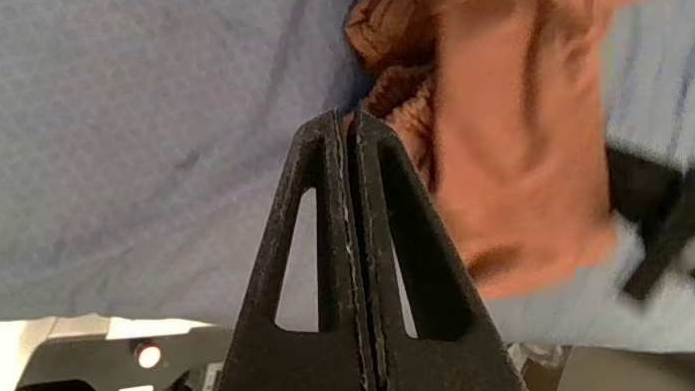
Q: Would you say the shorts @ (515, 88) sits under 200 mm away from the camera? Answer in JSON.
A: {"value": false}
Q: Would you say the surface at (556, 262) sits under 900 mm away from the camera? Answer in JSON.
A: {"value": true}
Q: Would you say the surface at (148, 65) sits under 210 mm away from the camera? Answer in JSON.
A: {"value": false}
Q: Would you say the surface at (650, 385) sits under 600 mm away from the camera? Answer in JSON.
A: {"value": false}
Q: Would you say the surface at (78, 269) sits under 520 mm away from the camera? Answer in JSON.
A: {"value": true}
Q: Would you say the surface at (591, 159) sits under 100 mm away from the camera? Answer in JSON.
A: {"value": false}
